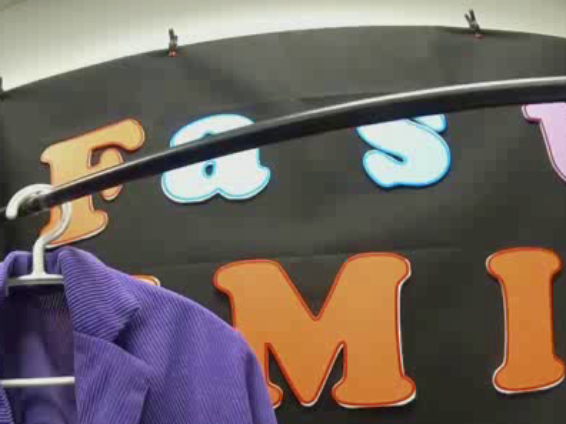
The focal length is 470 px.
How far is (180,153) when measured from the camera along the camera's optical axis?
340mm

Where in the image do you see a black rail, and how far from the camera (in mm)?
(348, 119), 295 mm

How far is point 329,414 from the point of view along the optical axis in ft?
2.614

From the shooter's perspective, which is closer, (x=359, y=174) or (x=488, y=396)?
(x=488, y=396)

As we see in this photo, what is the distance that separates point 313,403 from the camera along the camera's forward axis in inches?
31.79

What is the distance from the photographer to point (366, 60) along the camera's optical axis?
3.594ft

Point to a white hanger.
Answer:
[36, 271]

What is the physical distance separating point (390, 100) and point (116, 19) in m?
1.778

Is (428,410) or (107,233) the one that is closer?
(428,410)

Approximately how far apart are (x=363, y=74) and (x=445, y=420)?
0.893 meters

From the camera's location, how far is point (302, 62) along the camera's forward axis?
3.662ft

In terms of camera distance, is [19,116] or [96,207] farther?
[19,116]

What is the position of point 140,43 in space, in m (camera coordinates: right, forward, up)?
(-0.501, 1.571, 0.743)

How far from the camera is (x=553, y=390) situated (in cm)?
75.5

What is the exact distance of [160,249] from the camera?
0.961m

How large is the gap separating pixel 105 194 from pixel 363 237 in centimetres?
60.1

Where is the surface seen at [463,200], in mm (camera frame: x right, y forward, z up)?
(378, 918, 41)

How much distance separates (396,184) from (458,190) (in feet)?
0.436

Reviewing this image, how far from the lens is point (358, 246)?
90.9 centimetres
